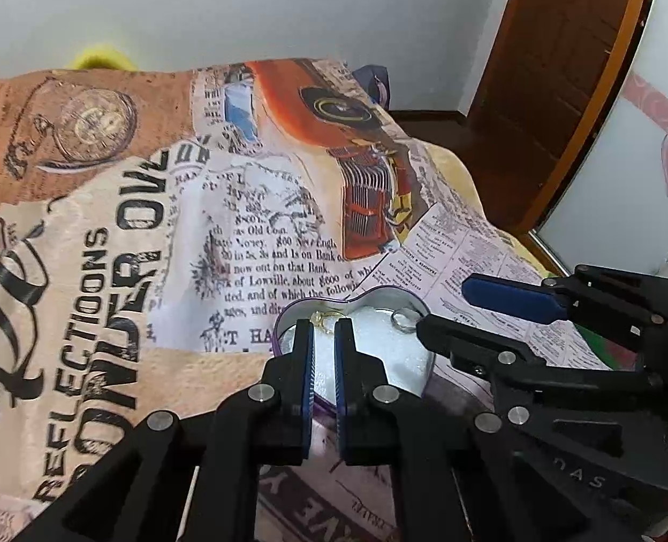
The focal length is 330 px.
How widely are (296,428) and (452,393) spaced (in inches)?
6.36

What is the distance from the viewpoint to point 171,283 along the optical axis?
0.650ft

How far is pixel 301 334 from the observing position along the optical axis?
10.9cm

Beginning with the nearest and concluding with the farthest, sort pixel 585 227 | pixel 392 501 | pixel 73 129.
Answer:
pixel 392 501
pixel 73 129
pixel 585 227

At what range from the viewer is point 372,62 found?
4.544ft

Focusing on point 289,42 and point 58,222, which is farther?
point 289,42

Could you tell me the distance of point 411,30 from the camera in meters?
1.30

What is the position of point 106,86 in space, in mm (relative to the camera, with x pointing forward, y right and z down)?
(362, -357, -282)

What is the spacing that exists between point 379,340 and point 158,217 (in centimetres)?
18.8

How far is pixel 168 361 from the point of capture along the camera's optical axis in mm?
179

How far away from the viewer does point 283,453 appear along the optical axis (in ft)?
0.23

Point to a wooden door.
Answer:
(578, 36)

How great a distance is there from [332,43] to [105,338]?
1487 millimetres

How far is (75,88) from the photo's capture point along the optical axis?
1.035ft

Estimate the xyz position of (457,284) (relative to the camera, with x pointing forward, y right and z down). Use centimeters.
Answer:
(26.3, 10.4, 1.2)

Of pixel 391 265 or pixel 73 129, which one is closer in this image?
pixel 391 265

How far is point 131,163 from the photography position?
24.2 centimetres

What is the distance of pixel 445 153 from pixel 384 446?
0.53m
